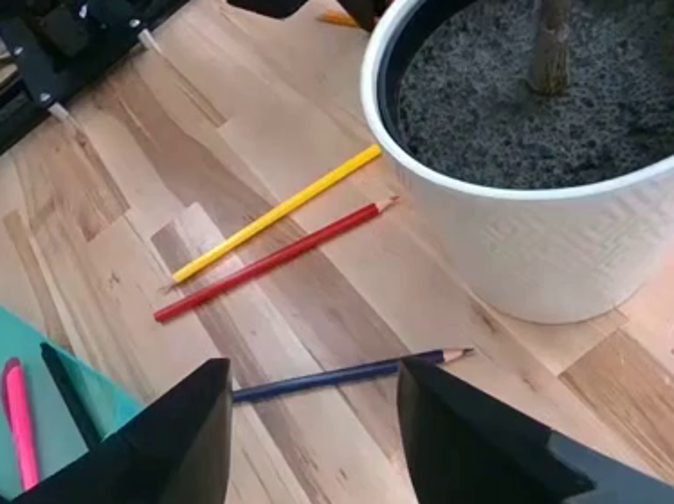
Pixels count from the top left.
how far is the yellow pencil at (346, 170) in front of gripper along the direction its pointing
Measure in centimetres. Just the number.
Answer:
28.7
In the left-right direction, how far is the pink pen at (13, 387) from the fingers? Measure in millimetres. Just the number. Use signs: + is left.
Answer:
184
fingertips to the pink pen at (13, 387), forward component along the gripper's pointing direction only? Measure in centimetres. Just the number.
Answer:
24.9
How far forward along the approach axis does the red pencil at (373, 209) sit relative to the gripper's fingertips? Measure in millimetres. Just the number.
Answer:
256
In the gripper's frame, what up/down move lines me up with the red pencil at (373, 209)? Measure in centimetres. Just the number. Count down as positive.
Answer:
2.9
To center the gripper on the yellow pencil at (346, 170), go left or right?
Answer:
right
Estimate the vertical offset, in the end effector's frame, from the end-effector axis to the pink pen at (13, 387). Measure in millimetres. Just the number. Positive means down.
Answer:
151
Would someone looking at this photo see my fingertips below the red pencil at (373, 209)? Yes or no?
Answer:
yes
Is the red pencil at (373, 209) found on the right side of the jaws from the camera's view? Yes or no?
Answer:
yes
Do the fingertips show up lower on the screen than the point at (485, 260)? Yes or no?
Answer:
yes
